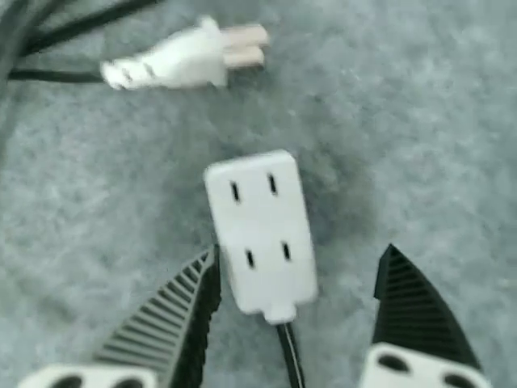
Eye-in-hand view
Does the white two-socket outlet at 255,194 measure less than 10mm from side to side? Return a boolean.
false

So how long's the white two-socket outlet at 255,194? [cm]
around 5.7cm

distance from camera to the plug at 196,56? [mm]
around 116mm

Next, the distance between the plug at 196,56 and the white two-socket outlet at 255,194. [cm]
around 4.7cm

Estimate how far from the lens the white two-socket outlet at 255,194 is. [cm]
around 11.6cm

